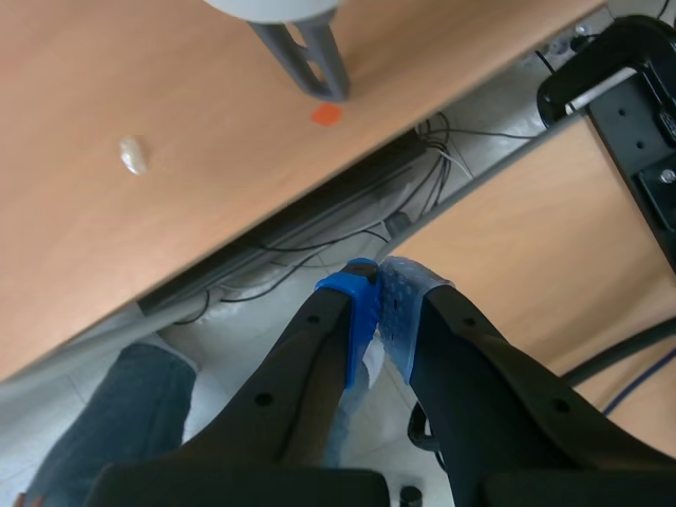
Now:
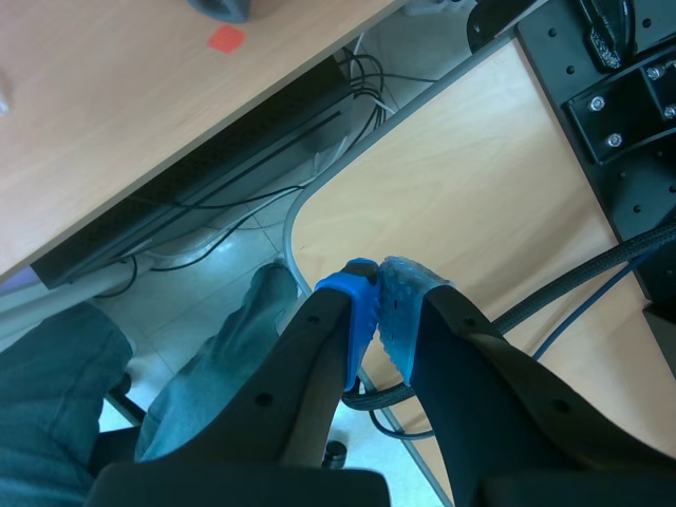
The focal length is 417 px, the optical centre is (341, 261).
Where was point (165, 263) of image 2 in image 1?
[233, 295]
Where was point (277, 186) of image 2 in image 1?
[343, 229]
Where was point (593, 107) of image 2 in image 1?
[663, 179]
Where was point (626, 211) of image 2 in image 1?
out of view
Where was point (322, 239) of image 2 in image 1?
hidden
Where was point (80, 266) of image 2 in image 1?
[173, 297]
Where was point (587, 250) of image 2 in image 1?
[659, 312]
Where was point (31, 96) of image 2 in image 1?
[163, 159]
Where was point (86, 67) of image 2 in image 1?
[209, 136]
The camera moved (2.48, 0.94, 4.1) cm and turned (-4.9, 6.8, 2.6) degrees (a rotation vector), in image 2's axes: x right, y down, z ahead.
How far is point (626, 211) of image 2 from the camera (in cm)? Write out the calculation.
Match in image 1: out of view, so can't triangulate
Depth by eye ≈ 32.6 cm
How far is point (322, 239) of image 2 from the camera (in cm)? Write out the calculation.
Match in image 1: hidden, so can't triangulate
Depth by eye ≈ 34.2 cm
